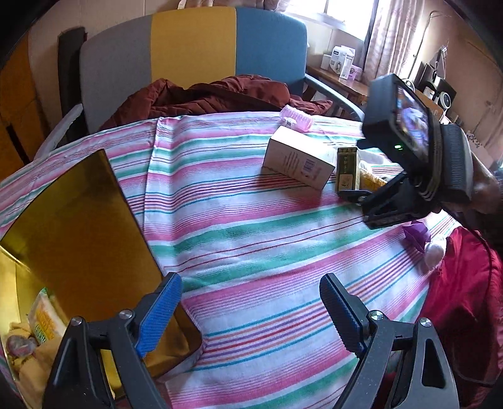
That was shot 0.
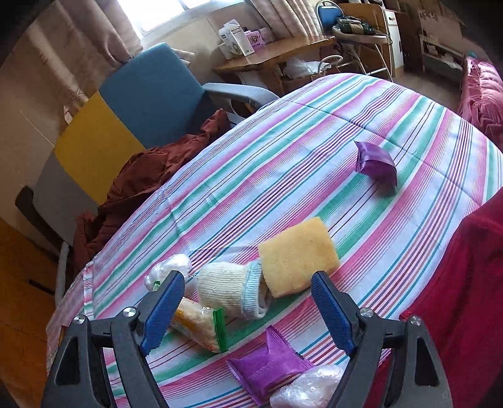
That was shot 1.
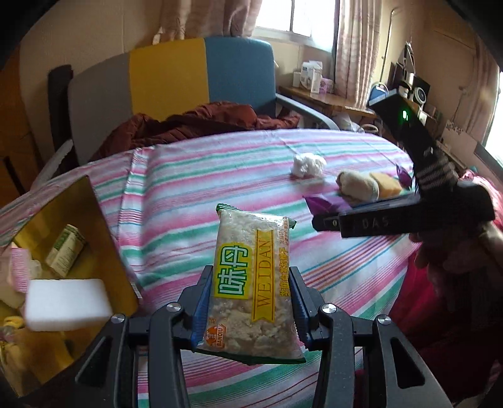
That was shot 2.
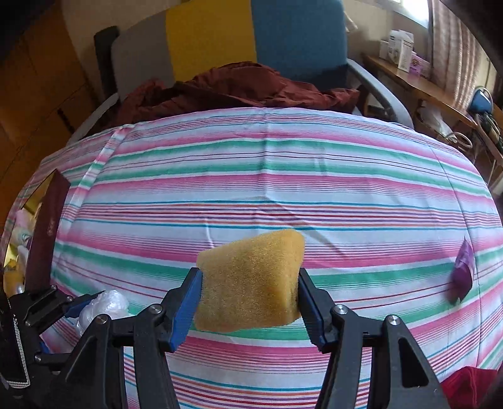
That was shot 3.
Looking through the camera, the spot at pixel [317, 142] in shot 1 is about 265 mm away.
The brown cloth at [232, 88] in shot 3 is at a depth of 363 mm.
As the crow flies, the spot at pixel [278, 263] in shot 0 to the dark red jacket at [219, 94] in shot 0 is 459 mm.
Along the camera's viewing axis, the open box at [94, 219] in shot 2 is 238 mm out.
